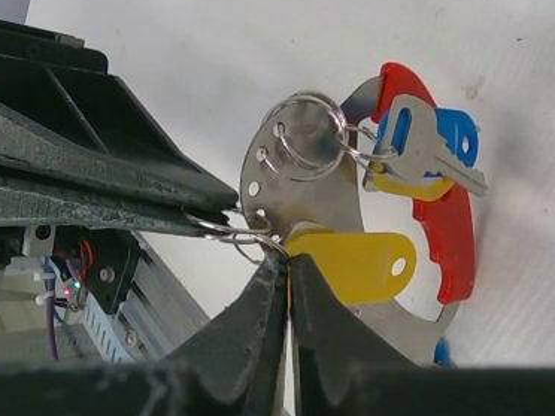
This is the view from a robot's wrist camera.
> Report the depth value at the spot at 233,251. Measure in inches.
14.6 in
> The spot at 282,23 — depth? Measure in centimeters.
34.4 cm
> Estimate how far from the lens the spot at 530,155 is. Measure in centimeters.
23.3 cm
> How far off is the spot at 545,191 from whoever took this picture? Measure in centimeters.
22.8 cm
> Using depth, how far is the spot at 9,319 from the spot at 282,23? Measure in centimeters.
54.0 cm
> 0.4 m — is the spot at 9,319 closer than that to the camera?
No
